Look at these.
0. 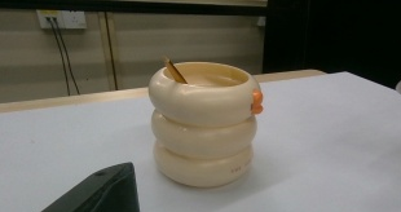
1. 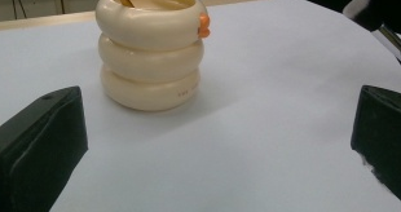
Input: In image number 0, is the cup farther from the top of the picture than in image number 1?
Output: Yes.
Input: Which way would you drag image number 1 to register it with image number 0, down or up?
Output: Down.
